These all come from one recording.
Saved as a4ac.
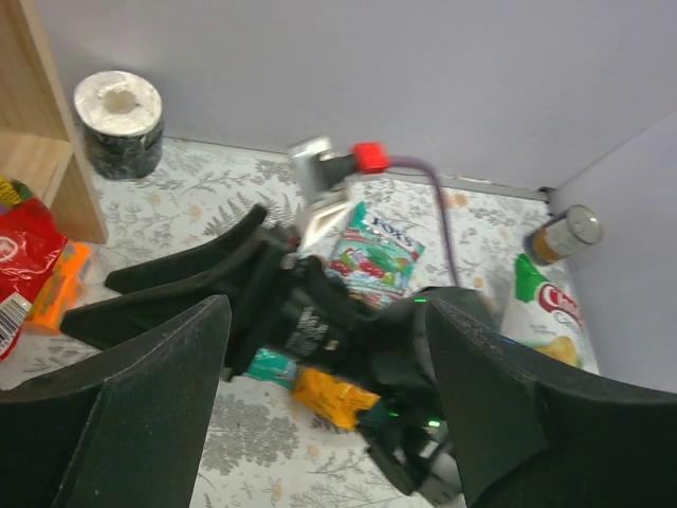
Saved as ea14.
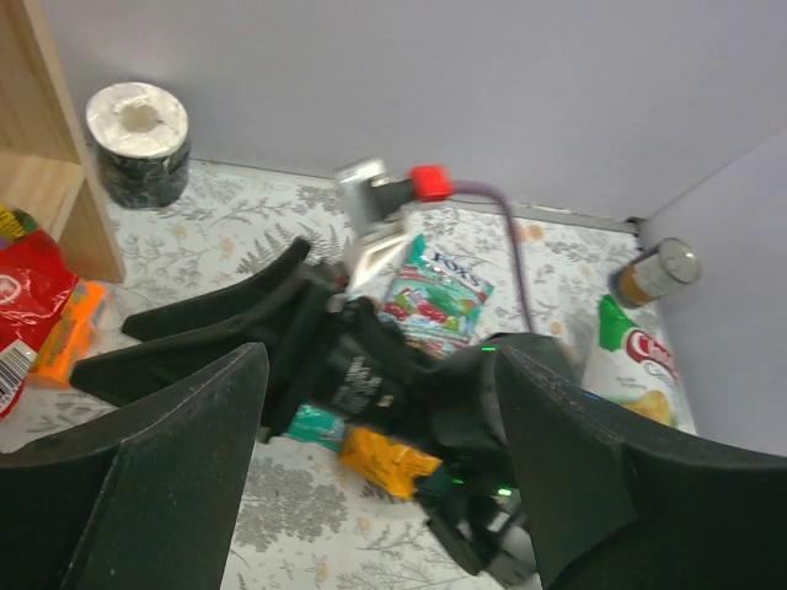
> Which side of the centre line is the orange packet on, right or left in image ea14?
left
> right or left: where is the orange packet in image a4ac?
left
